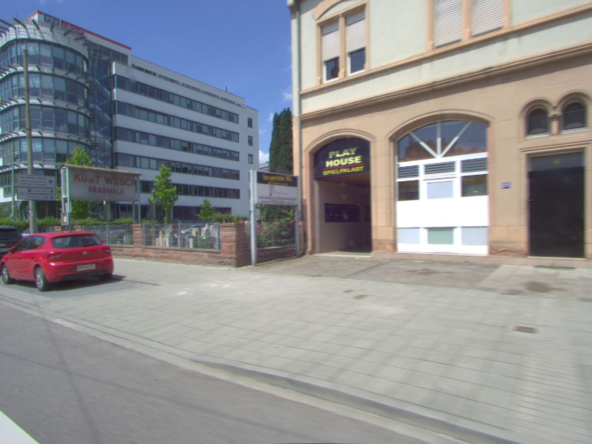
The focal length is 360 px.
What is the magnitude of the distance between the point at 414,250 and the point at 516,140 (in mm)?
3999

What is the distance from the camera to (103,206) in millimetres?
47184

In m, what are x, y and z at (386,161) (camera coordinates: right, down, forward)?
(2.82, -1.80, 11.24)

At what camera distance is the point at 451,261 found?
9860 mm

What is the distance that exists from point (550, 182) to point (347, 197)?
755cm

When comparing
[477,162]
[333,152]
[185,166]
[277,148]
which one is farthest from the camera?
[185,166]

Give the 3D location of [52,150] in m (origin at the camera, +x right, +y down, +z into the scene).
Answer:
(-24.84, -7.04, 38.59)

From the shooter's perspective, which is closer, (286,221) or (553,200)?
(553,200)

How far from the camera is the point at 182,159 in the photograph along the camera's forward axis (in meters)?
53.9

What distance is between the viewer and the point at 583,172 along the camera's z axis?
8.27m

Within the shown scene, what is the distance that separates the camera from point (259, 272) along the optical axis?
10.4m

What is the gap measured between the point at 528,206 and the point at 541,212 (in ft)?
1.05

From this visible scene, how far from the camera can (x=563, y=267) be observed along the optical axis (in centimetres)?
821

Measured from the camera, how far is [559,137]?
840cm

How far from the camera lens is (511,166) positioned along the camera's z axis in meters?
8.99

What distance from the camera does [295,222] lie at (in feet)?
42.9

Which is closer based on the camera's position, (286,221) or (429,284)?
(429,284)

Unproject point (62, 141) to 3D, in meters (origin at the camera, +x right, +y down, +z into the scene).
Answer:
(-24.10, -8.02, 39.05)

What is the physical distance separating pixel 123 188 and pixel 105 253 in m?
13.7

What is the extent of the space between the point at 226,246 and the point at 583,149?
968 cm

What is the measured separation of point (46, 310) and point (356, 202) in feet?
37.4

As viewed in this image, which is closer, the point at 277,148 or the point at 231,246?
the point at 231,246

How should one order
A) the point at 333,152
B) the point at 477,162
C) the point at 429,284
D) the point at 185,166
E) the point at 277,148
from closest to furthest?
the point at 429,284 → the point at 477,162 → the point at 333,152 → the point at 277,148 → the point at 185,166
